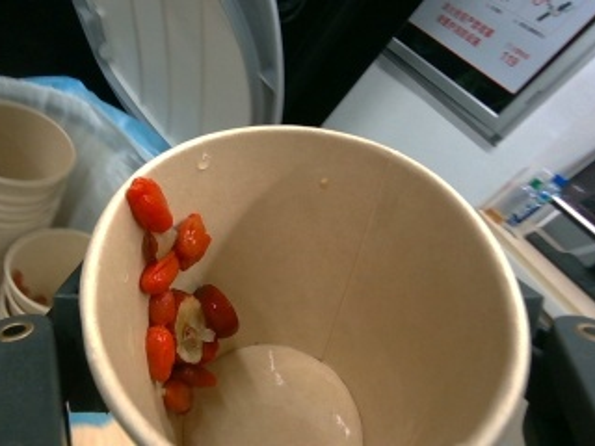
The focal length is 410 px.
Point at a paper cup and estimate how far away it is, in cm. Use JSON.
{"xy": [356, 264], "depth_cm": 12.0}
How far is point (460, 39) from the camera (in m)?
1.293
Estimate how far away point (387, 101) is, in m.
1.486
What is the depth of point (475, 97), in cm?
126.8
